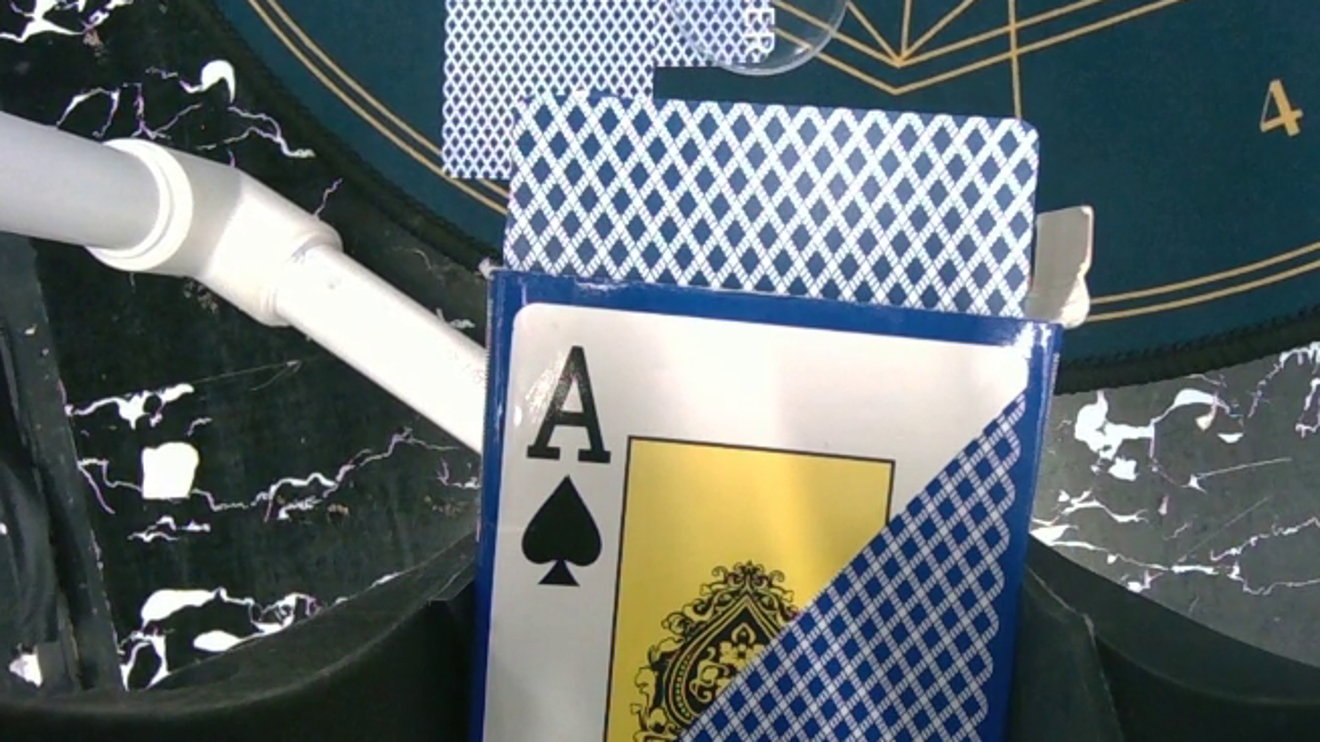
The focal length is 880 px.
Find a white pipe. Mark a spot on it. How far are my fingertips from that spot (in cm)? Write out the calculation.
Where the fingertips would meet: at (748, 511), depth ≈ 14.9 cm
White pipe: at (5, 176), depth ≈ 18.0 cm
Ahead = object depth − fingertip depth = 18.0 − 14.9 = 3.1 cm
Right of the fingertips ≈ -15.5 cm
Down from the fingertips ≈ -6.5 cm
Distance = √(ahead² + right² + down²) = √(3.1² + (-15.5)² + (-6.5)²) = 17.1 cm
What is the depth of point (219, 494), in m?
0.276
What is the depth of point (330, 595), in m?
0.274
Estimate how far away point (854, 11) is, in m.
0.246
